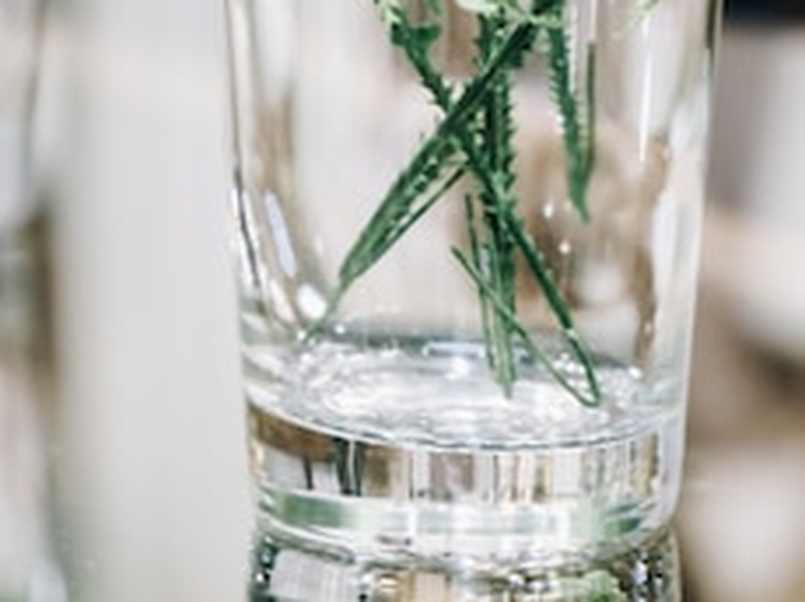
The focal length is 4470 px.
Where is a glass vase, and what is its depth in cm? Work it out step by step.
Pixel: (470, 253)
Opposite edges: (463, 8), (463, 568)
Apparent size = 568 - 8 = 560 px
Actual size ~ 10.0 cm
Depth = focal length * actual size / apparent size = 4470 * 10.0 / 560 = 79.8 cm
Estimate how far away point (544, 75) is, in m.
0.794
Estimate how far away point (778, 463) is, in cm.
89.0
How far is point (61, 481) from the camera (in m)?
0.880
